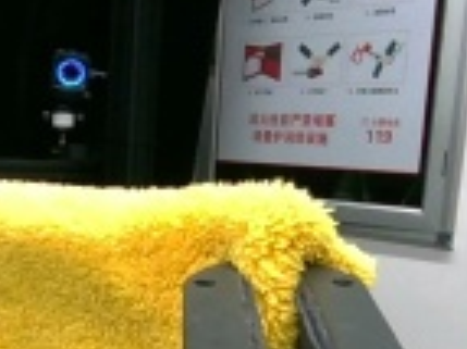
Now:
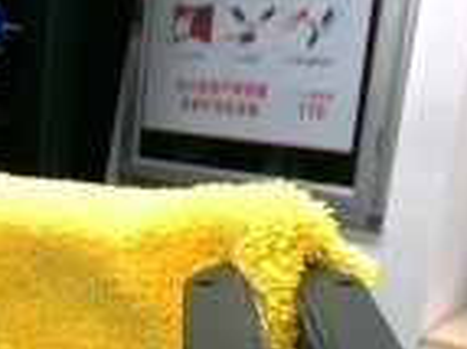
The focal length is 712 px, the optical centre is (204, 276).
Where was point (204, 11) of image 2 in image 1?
[272, 50]
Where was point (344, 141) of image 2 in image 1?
[411, 164]
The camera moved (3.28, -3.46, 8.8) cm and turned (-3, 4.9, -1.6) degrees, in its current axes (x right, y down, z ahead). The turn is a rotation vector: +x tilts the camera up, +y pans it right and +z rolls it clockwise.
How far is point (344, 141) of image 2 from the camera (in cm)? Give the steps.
Same point in image 1: (411, 164)
Lens distortion: small
Without the rotation = (411, 164) rotated by (3, -4.9, 1.6) degrees = (352, 133)
Shift in x = 352 − 344 = 8 px, too small to triangulate
Depth ≈ 130.6 cm
